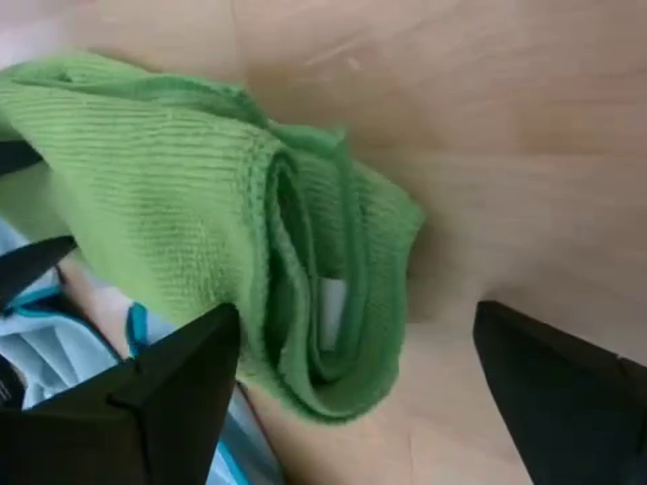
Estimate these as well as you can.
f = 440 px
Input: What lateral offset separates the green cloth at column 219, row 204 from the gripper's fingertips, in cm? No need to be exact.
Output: left by 3 cm
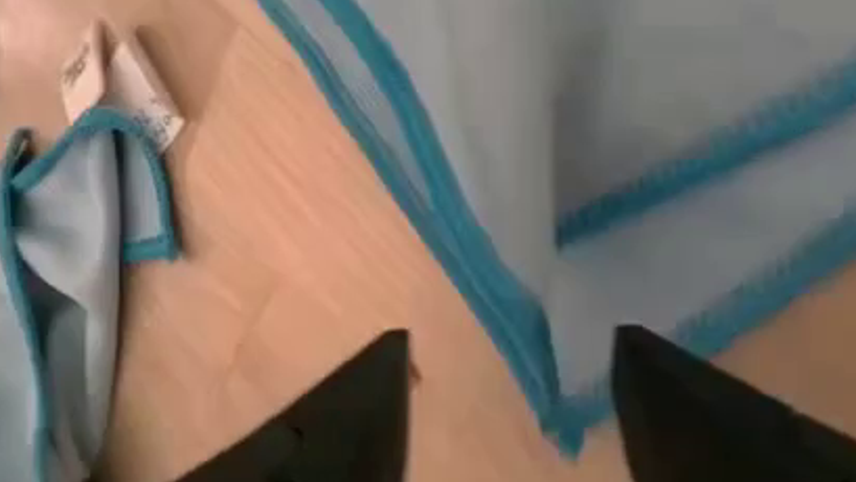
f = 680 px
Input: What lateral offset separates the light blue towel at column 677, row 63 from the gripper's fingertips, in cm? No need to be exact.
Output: right by 3 cm
